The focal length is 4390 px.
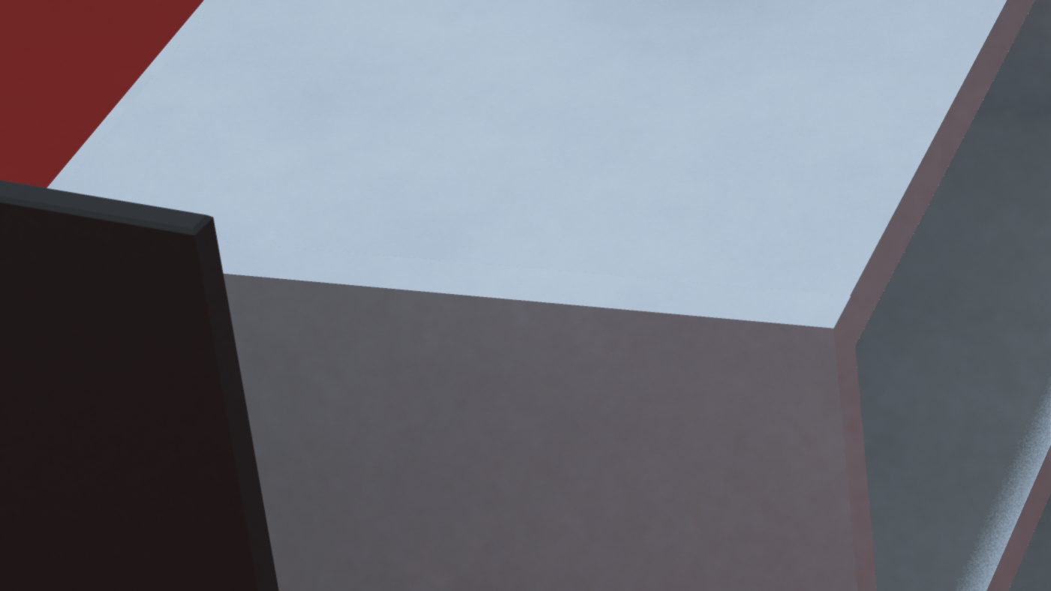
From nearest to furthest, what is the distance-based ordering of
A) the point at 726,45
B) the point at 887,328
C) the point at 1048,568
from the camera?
the point at 726,45 < the point at 887,328 < the point at 1048,568

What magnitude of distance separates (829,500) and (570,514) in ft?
0.24

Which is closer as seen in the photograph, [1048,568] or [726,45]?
[726,45]

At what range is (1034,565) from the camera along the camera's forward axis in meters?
1.54

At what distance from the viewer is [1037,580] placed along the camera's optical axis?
5.015 ft

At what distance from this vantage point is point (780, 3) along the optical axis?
1.23 meters

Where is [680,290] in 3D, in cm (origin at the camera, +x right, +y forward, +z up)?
(3.9, 110.6, 0.1)

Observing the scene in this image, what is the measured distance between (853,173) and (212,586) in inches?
9.23

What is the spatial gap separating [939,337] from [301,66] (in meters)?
0.25

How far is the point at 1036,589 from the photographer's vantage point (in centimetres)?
152.4

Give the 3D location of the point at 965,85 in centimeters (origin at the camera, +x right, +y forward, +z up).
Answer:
(11.8, 118.4, 5.7)

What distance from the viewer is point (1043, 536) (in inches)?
61.04

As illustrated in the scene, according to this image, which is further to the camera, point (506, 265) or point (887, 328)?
point (887, 328)

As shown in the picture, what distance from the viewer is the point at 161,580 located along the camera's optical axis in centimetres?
101.1

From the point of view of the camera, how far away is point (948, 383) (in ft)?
4.43

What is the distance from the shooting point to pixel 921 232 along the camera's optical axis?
56.20 inches

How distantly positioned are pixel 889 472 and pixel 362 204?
0.23m

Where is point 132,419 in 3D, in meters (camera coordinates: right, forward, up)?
(-0.088, 0.987, -0.028)

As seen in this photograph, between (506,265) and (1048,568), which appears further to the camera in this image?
(1048,568)

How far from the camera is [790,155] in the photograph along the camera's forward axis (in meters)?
1.16

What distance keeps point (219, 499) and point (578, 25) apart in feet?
0.94

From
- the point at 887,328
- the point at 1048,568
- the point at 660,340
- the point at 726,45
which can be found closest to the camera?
the point at 660,340

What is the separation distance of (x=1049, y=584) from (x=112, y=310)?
625mm
